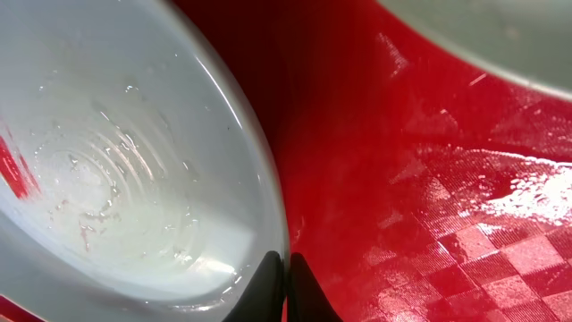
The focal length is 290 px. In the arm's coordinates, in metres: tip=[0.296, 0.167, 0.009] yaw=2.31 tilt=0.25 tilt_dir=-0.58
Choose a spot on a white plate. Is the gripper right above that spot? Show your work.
White plate: pixel (144, 219)
Where the gripper would land: (293, 233)
Error right in the image ≈ -0.064 m
Error up in the image ≈ -0.004 m
Image right, in the arm's axes = (cos(yaw), sin(yaw)) = (cos(2.31), sin(2.31)) = (-0.674, 0.739)
Image up, in the arm's axes = (-sin(yaw), cos(yaw)) = (-0.739, -0.674)
Move = error right × image right + error up × image up = -0.064 × (-0.674, 0.739) + (-0.004) × (-0.739, -0.674) = (0.046, -0.045) m
Goal = tip + move = (0.296, 0.167) + (0.046, -0.045) = (0.342, 0.122) m
Length of the move = √(0.046² + (-0.045)²) = 0.064 m
Lined up (within 0.02 m)? 0.064 ≥ 0.02, so no
